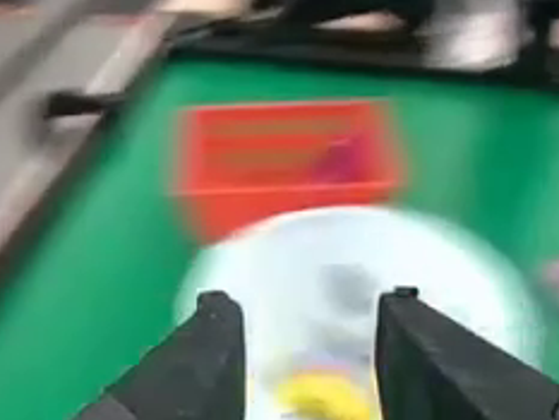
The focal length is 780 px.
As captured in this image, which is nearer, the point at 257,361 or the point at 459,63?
the point at 257,361

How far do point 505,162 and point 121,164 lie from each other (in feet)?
1.04

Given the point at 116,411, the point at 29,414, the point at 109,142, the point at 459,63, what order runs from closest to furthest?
the point at 116,411
the point at 29,414
the point at 109,142
the point at 459,63

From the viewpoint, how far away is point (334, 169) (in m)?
0.62

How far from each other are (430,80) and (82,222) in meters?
0.36

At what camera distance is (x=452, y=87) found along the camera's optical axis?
73.2cm

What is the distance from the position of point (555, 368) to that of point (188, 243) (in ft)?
0.85

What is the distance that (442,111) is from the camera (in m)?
0.70

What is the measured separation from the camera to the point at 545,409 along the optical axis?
0.07 m

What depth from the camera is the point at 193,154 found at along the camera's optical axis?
22.91 inches

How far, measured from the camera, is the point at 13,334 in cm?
50.3

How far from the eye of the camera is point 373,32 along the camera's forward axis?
31.36 inches

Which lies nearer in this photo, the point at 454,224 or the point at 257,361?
the point at 257,361

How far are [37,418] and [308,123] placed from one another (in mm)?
303

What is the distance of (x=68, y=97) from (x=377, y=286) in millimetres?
372

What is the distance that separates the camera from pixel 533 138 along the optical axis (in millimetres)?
666

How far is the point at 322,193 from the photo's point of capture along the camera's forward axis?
54.7 cm

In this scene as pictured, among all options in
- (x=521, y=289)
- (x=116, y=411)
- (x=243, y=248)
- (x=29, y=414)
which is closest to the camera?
(x=116, y=411)

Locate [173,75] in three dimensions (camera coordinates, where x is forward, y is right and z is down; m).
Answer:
(0.758, -0.105, -0.132)

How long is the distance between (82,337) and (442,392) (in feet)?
1.47

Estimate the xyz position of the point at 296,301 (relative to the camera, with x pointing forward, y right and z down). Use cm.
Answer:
(43.6, 0.9, 5.1)

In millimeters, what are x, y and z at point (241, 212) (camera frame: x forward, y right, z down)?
(547, -28, 1)

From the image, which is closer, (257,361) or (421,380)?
(421,380)
